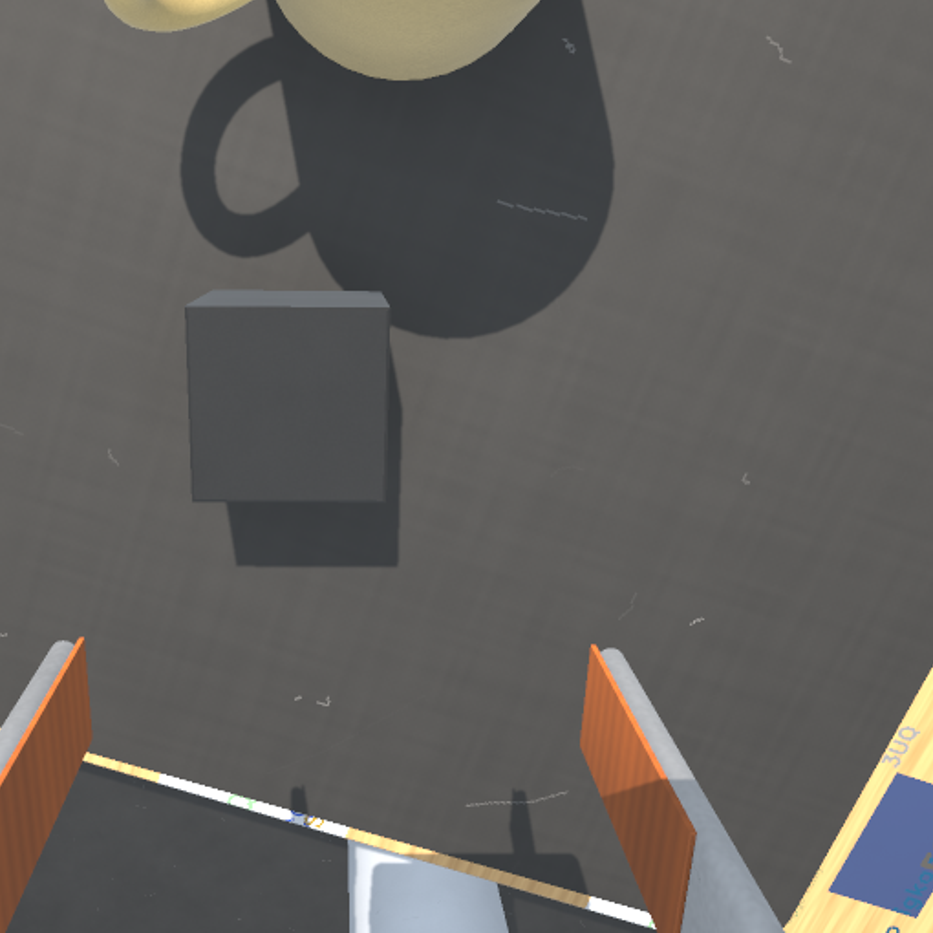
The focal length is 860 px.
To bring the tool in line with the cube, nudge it left.
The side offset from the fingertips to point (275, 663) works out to 23 millimeters left.
